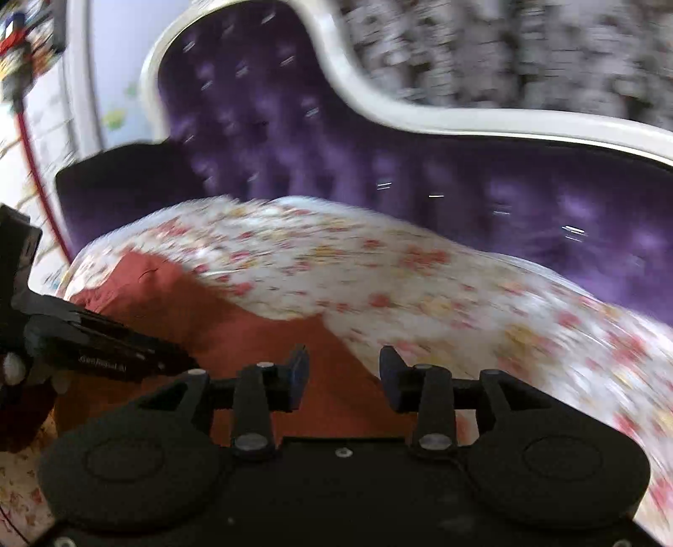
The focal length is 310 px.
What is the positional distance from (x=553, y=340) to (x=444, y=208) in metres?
0.219

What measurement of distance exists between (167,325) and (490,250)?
35.4 centimetres

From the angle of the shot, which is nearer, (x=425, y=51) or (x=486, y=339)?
(x=486, y=339)

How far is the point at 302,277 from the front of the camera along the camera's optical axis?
318 millimetres

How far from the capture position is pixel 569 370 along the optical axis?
0.188 meters

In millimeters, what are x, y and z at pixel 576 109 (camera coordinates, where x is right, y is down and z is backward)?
(269, -196, -251)

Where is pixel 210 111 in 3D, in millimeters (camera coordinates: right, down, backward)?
(-281, -348, -547)

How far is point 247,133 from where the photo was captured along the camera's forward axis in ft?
1.817

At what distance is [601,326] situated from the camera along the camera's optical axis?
22.2 cm

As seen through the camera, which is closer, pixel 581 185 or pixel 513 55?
pixel 581 185

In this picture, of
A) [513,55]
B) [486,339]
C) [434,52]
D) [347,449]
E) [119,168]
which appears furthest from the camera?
[119,168]

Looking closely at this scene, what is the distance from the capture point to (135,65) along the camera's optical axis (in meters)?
0.531

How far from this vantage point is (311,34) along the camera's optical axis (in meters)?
0.447

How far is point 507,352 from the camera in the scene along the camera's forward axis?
21.3cm

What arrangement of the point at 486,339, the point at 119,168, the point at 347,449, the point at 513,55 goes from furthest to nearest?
the point at 119,168, the point at 513,55, the point at 486,339, the point at 347,449

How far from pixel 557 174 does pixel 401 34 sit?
0.342m

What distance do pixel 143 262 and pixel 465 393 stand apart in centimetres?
42.0

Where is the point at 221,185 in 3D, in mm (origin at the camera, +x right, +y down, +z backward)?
(-265, -196, -617)

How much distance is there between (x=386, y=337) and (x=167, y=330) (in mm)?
194

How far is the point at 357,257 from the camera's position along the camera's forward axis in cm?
34.9

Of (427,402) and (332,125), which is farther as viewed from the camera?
(332,125)

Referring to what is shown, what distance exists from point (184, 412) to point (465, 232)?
0.364 metres

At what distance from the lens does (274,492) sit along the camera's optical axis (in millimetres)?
43
